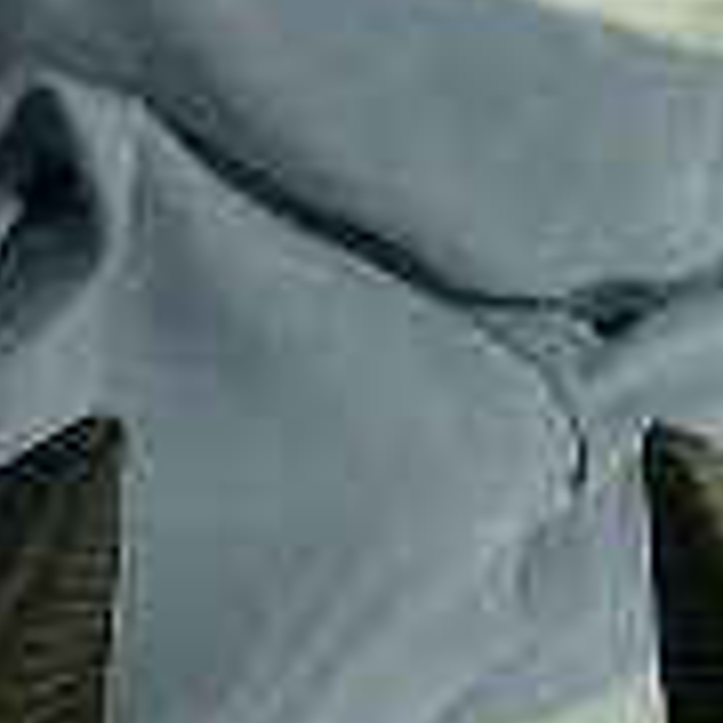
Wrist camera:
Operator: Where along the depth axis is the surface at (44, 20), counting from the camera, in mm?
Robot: Approx. 231 millimeters
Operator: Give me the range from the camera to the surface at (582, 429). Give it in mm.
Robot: Approx. 378 millimeters
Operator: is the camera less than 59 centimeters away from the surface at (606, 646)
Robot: Yes
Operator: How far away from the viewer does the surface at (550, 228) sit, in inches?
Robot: Approx. 13.4 inches
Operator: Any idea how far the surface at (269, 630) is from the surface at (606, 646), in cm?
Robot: Approx. 14.9 centimeters
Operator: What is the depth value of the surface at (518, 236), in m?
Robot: Approx. 0.334 meters
